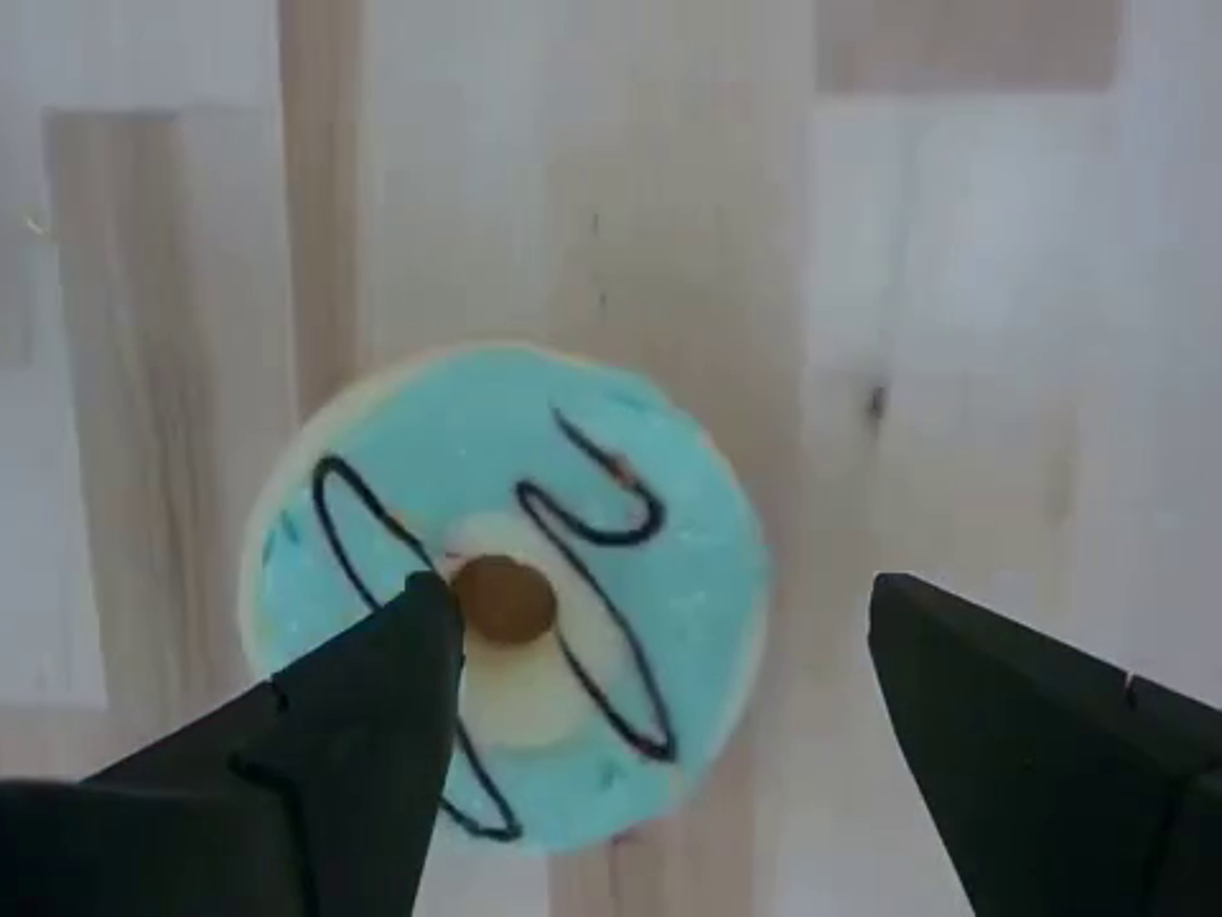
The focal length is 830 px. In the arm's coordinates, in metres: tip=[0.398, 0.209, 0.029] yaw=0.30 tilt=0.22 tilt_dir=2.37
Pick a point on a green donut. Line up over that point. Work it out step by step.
Green donut: at (507, 622)
Going straight down, the gripper lands at: (673, 589)
Offset right in the image ≈ -0.024 m
Offset up in the image ≈ -0.007 m
Image right, in the arm's axes = (cos(yaw), sin(yaw)) = (cos(0.30), sin(0.30)) = (0.955, 0.296)
Image up, in the arm's axes = (-sin(yaw), cos(yaw)) = (-0.296, 0.955)
Move = offset right × image right + offset up × image up = -0.024 × (0.955, 0.296) + (-0.007) × (-0.296, 0.955) = (-0.021, -0.014) m
Target = tip + move = (0.398, 0.209) + (-0.021, -0.014) = (0.377, 0.195) m
Distance to move = √((-0.021)² + (-0.014)²) = 0.025 m
Lined up before moving (within 0.02 m)? 0.025 ≥ 0.02, so no
